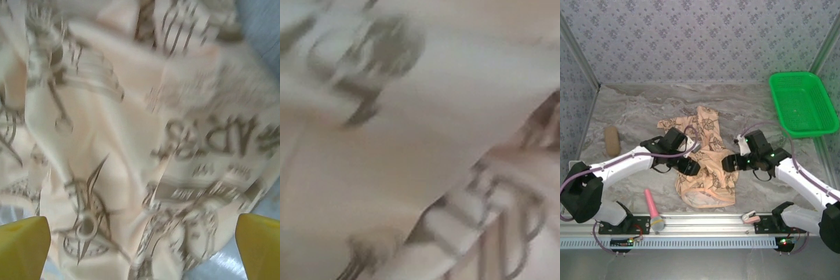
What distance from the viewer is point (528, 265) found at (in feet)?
0.501

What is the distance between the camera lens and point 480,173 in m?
0.150

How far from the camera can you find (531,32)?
0.510ft

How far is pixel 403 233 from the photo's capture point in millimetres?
145

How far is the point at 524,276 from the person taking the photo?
0.503 ft

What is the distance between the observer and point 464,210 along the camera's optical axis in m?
0.150

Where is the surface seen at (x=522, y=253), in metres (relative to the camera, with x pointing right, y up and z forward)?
(0.029, -0.032, 0.153)

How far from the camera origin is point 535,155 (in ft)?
0.509

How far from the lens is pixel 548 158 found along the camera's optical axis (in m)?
0.156

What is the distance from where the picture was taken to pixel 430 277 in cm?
15.3
